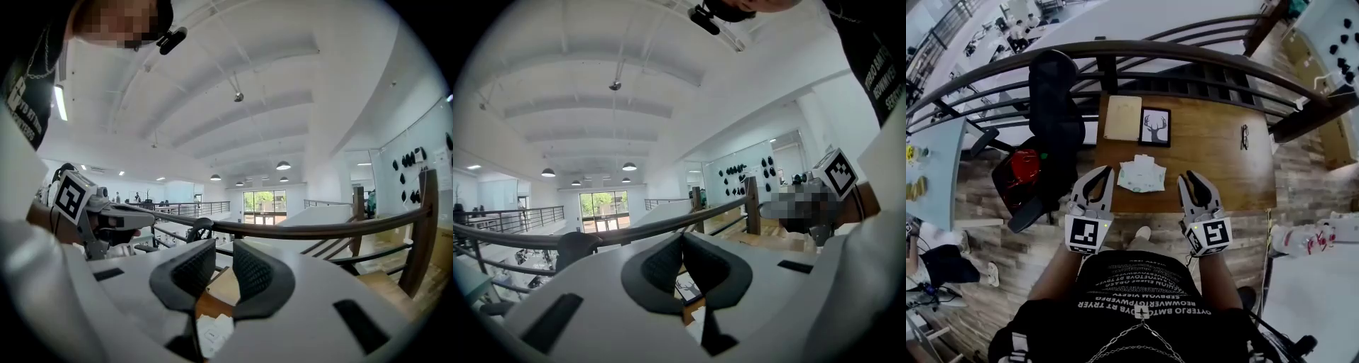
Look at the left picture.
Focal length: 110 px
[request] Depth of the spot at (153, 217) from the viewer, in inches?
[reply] 7.3
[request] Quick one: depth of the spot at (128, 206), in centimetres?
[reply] 18.5
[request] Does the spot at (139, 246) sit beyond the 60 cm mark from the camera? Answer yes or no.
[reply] Yes
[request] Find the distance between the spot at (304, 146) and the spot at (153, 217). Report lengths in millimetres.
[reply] 5713
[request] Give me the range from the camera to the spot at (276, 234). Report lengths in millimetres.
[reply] 554
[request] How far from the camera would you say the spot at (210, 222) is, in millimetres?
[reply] 654
